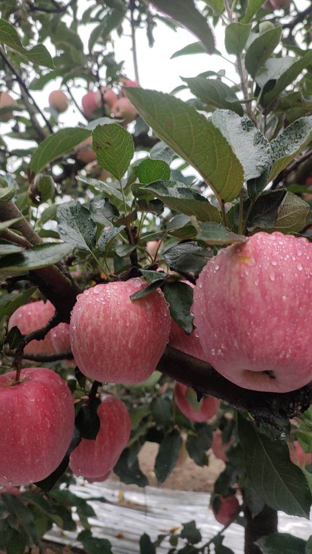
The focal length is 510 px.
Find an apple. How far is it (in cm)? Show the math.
Position in the image: (118, 332)
Opposite edges: (96, 379), (142, 282)
Size in the image = √((142 − 96)² + (379 − 282)²) = 107 px
Physical size ≈ 8.4 cm
Depth = focal length × physical size / size in the image = 510 × 8.4 / 107 = 40.0 cm
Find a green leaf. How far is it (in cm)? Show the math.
Position in the image: (191, 139)
Opposite edges: (127, 87), (240, 186)
Size in the image = √((240 − 127)² + (186 − 87)²) = 150 px
Physical size ≈ 9.3 cm
Depth = focal length × physical size / size in the image = 510 × 9.3 / 150 = 31.6 cm
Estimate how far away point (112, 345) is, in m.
0.390
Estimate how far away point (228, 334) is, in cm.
32.6
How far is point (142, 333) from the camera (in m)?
0.394
